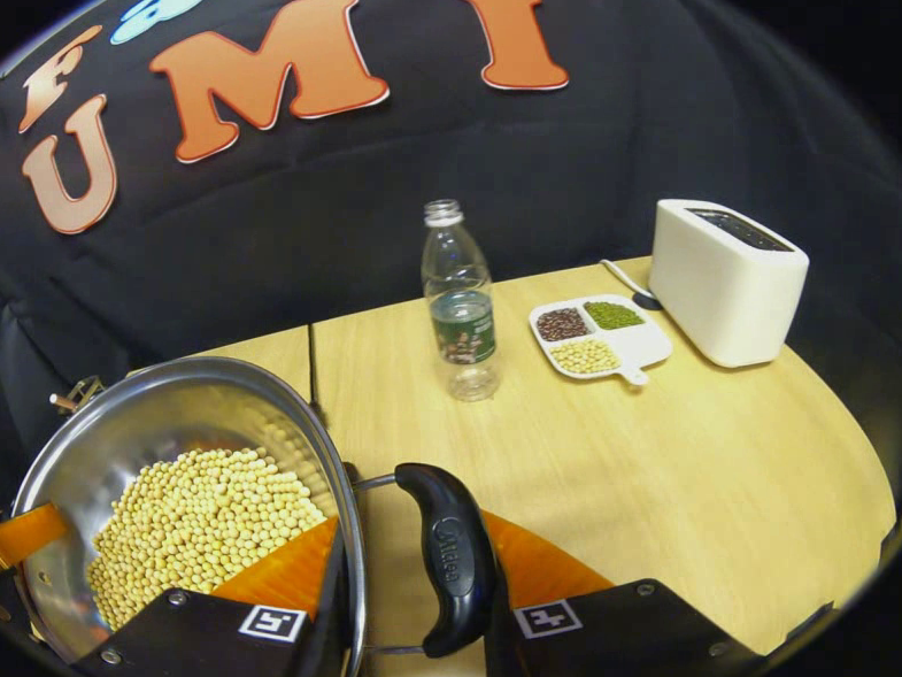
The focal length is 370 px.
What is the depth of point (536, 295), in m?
0.538
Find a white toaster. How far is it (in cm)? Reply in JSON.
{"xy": [716, 308], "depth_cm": 28.8}
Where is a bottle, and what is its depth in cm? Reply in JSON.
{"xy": [455, 270], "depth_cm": 30.0}
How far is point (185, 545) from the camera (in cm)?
16.8
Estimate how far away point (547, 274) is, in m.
0.591
